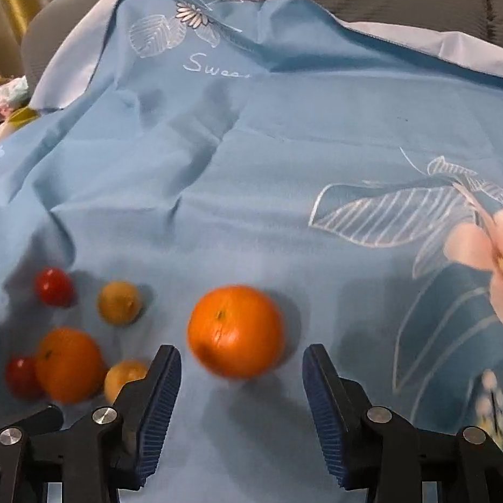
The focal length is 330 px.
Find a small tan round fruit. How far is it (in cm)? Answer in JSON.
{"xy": [118, 305], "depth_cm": 15.7}
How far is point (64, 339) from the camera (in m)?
0.14
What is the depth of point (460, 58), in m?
0.25
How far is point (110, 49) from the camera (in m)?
0.33
